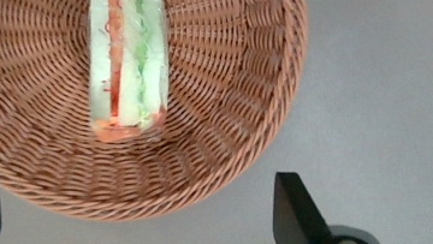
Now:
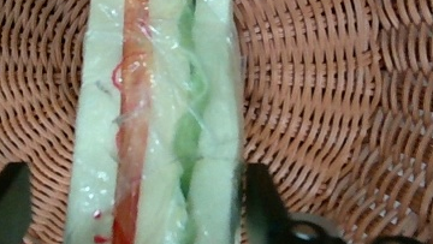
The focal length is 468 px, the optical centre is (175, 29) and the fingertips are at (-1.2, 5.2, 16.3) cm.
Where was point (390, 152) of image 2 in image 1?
[251, 70]
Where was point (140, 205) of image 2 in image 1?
[121, 77]
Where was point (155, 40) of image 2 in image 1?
[124, 10]
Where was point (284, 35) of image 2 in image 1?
[192, 9]
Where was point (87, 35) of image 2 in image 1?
[90, 9]
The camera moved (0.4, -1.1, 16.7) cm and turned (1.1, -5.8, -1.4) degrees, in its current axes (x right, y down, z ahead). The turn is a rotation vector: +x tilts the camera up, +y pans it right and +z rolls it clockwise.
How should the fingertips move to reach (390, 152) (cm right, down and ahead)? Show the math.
In image 1: (251, 70)
Lens distortion: small
With the camera's turn undone = (251, 70) rotated by (-1.1, 5.8, 1.4) degrees = (300, 83)
Parallax in x = 300 − 390 = -90 px
Pixels from centre = 300 − 175 = 125 px
Depth = (focal length × move right − pixels from centre × move ahead) ÷ parallax = (468 × 0.4 − 125 × 16.7) ÷ (-90) = (187.2 − 2087.5) ÷ (-90) = -1900.3 ÷ (-90) = 21.1 cm
Right of the camera = (x − centre x) × depth ÷ focal length = (390 − 175) × 21.1 ÷ 468 = 9.7 cm
Down from the camera = (y − centre y) × depth ÷ focal length = (152 − 29) × 21.1 ÷ 468 = 5.5 cm
Offset = (right, down, depth) − fingertips = (9.7, 5.5, 21.1) − (-1.2, 5.2, 16.3) = (10.9, 0.3, 4.8) cm
Between the fingers? no
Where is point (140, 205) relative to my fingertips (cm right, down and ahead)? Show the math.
In image 1: (121, 77)
Lens distortion: small
With the camera's turn undone = (121, 77) rotated by (-1.1, 5.8, 1.4) degrees = (167, 85)
Parallax in y = 85 − 205 = -120 px
Pixels from centre = 85 − 29 = 56 px
Depth = (focal length × move down − pixels from centre × move ahead) ÷ parallax = (468 × (-1.1) − 56 × 16.7) ÷ (-120) = (-514.8 − 935.2) ÷ (-120) = -1450 ÷ (-120) = 12.1 cm
Right of the camera = (x − centre x) × depth ÷ focal length = (140 − 175) × 12.1 ÷ 468 = -0.9 cm
Down from the camera = (y − centre y) × depth ÷ focal length = (205 − 29) × 12.1 ÷ 468 = 4.6 cm
Offset = (right, down, depth) − fingertips = (-0.9, 4.6, 12.1) − (-1.2, 5.2, 16.3) = (0.3, -0.6, -4.2) cm
Between the fingers? maybe
